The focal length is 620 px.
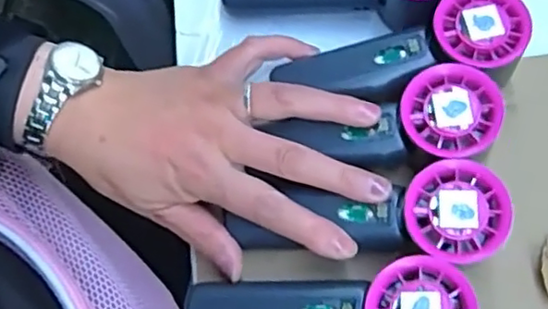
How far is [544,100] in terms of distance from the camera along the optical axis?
0.394 meters

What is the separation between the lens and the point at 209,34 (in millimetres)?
432

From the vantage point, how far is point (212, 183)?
34.8 cm

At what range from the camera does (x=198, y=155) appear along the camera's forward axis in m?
0.347

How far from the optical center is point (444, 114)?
34.4 centimetres

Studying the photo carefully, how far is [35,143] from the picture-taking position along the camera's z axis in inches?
14.47

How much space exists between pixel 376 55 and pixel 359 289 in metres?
0.141

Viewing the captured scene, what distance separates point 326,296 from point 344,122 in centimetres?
9.8

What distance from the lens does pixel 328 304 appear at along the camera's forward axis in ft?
1.094

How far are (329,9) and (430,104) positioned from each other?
10.3 centimetres

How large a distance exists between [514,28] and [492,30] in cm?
1.9

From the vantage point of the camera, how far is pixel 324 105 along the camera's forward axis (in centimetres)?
35.3

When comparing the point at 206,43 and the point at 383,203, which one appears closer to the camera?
the point at 383,203

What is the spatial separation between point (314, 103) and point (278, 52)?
52 mm

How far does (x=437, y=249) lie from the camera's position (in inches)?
12.76

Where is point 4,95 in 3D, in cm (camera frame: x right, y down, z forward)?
(-14.5, -3.2, 35.6)

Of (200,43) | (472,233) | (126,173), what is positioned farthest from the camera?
(200,43)

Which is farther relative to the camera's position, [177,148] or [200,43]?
[200,43]

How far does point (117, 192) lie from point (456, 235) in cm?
19.2

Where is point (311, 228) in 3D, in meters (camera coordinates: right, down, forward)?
(0.021, 0.040, 0.335)

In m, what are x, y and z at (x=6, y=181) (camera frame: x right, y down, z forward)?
(-0.172, 0.018, 0.424)

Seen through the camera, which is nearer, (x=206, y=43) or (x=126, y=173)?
(x=126, y=173)

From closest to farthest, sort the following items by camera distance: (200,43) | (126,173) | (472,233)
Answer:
(472,233) < (126,173) < (200,43)
